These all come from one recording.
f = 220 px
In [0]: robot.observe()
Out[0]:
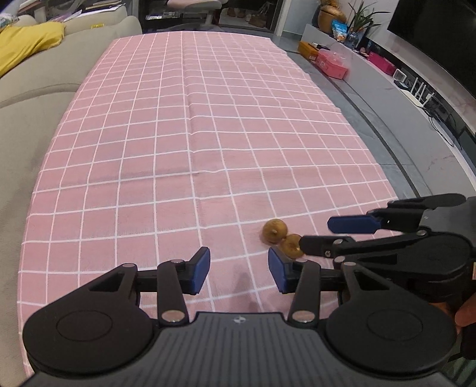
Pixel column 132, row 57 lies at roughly 46.8 cm from the camera.
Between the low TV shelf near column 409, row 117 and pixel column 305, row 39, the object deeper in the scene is pixel column 305, row 39.
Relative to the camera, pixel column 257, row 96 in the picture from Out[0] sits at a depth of 41.7 cm.
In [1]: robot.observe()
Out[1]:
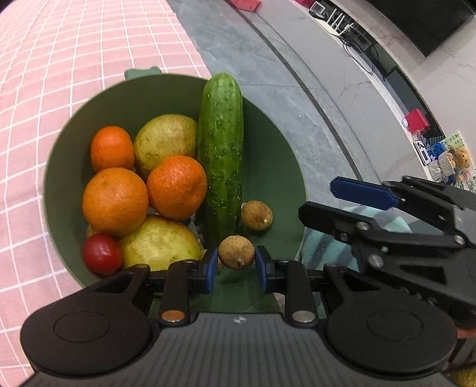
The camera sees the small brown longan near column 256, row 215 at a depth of 18.6 cm.
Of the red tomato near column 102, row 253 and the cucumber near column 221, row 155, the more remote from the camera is the cucumber.
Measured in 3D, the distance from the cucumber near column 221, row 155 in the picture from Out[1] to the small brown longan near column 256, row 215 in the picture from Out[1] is 5.9 cm.
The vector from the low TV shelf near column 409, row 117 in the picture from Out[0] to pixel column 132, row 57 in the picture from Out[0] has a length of 164.2 cm.
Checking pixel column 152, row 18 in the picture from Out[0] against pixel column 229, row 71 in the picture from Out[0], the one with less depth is pixel column 229, row 71 in the picture from Out[0].
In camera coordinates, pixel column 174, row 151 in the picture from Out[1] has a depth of 16.9 cm.
